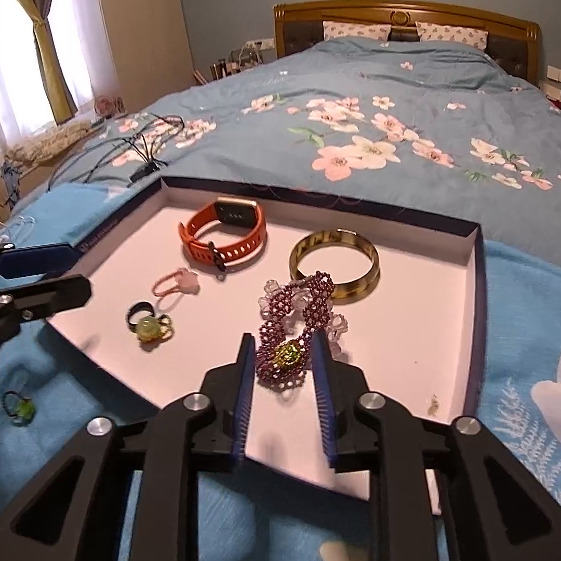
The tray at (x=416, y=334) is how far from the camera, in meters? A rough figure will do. Its depth is about 0.17 m.
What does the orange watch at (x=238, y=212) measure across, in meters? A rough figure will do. 0.07 m
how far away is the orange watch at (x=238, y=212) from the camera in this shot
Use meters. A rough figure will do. That's 0.26 m.
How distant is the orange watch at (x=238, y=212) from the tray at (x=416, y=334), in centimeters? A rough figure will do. That's roughly 16 cm.
